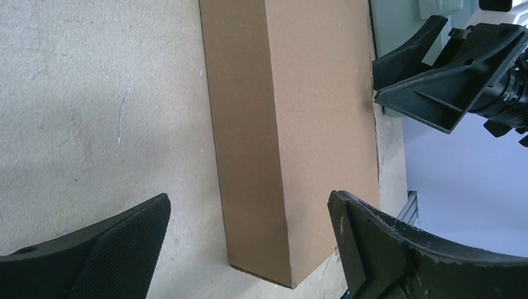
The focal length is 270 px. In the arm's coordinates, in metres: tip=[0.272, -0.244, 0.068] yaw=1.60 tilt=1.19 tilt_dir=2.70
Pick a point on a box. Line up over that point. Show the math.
Box: pixel (288, 46)
Going straight down, the gripper lands at: (192, 193)
Offset right in the image ≈ 0.024 m
Offset up in the image ≈ 0.095 m
Image right, in the arm's axes = (cos(yaw), sin(yaw)) = (cos(1.60), sin(1.60)) = (-0.029, 1.000)
Image up, in the arm's axes = (-sin(yaw), cos(yaw)) = (-1.000, -0.029)
Move = offset right × image right + offset up × image up = 0.024 × (-0.029, 1.000) + 0.095 × (-1.000, -0.029) = (-0.096, 0.021) m
Goal = tip + move = (0.272, -0.244) + (-0.096, 0.021) = (0.176, -0.223) m
Length of the move = √((-0.096)² + 0.021²) = 0.098 m
Already lined up (within 0.02 m)? 0.098 ≥ 0.02, so no
